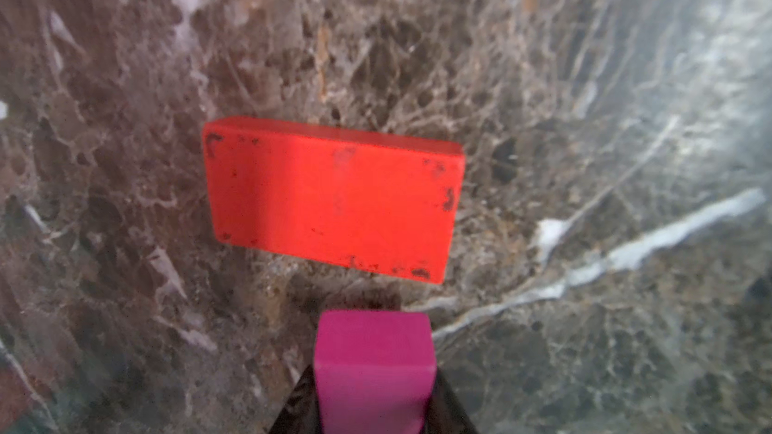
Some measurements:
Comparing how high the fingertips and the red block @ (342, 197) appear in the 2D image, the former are lower.
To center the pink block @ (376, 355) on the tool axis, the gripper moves 0.1 cm right and 2.3 cm up.
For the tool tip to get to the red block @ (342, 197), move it 0.7 cm left, 5.6 cm up and 0.3 cm forward.
